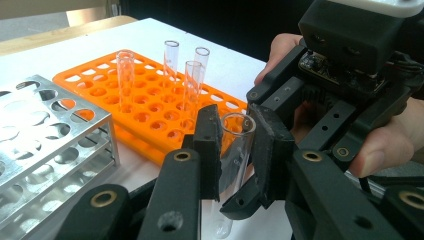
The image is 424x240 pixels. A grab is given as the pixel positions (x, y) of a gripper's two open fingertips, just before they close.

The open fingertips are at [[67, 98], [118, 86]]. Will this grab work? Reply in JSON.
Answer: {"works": false, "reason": "finger_hits_object"}

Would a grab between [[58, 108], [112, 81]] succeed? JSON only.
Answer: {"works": false, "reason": "finger_hits_object"}

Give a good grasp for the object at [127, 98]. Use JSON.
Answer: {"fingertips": [[105, 83], [146, 81]]}

